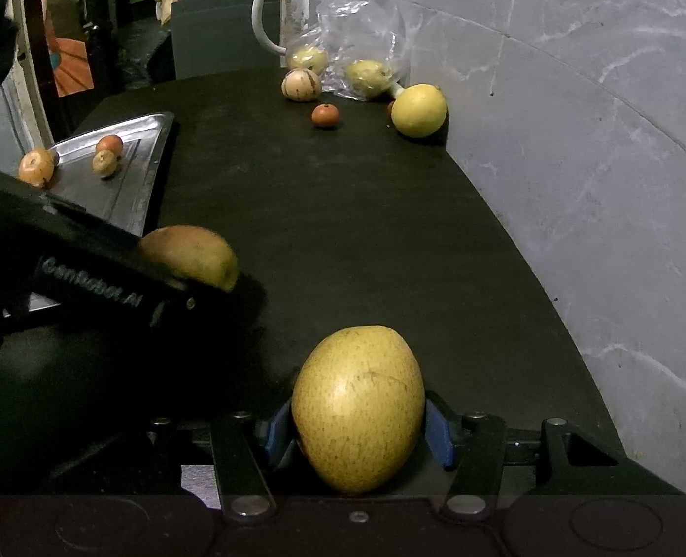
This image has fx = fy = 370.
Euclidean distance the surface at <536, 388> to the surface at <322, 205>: 20.2 cm
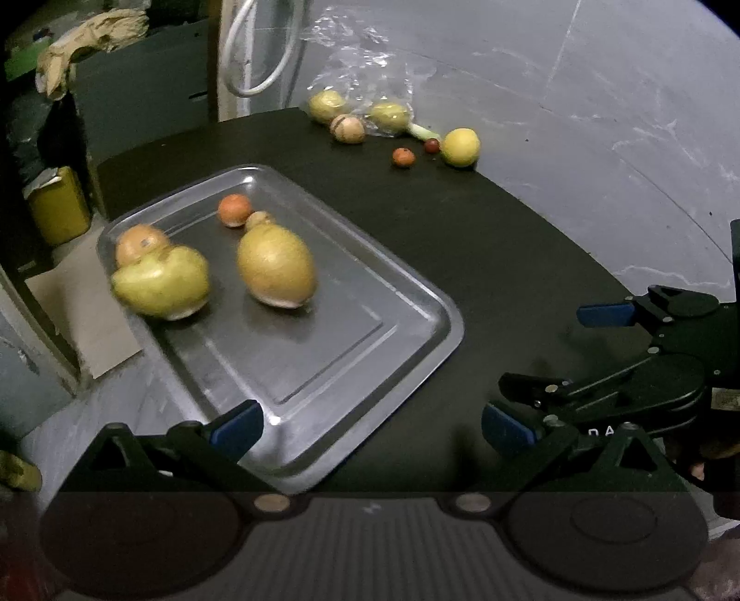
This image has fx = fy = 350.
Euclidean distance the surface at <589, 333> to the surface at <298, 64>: 79.9 cm
